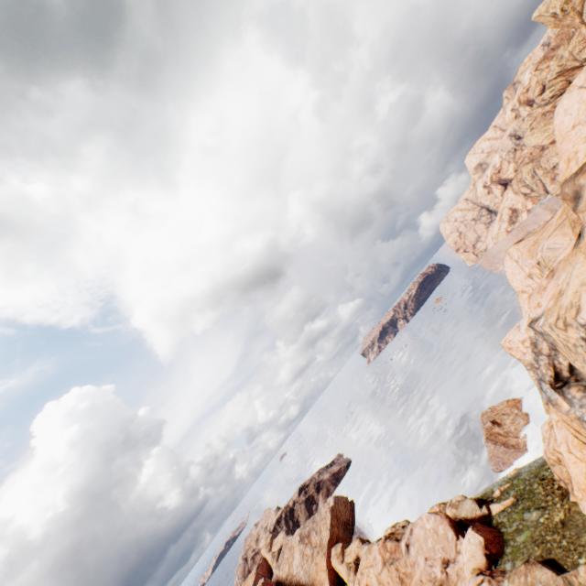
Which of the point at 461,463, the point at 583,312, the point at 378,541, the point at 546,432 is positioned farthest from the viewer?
the point at 461,463

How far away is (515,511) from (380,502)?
4350cm

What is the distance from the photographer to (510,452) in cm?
4462

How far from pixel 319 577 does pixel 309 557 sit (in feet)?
28.2

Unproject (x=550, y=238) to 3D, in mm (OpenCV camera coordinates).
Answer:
(26569, -5616, 30203)

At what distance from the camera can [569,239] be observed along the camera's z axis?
93.5ft

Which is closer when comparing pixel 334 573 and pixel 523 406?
pixel 523 406

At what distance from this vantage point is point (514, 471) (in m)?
42.0

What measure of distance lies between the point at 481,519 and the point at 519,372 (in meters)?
31.6

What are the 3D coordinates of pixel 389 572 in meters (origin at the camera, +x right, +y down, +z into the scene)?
(12.17, 35.23, 36.91)

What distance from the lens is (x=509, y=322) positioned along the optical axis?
75.9 meters

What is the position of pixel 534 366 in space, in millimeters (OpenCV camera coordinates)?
(15324, 4681, 18609)

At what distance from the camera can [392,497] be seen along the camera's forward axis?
6656cm

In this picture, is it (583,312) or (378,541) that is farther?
(378,541)

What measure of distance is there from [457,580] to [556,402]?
1095 inches

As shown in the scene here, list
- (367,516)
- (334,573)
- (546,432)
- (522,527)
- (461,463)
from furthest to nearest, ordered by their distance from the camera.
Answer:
(367,516) > (334,573) > (461,463) > (546,432) > (522,527)

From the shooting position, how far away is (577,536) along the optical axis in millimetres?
25203

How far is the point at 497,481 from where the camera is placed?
143 ft

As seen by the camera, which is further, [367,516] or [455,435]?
[367,516]

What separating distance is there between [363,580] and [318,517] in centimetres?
4329

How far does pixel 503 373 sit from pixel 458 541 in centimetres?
3953

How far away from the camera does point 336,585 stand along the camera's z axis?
58094 millimetres

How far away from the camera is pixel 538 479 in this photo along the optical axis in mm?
35625
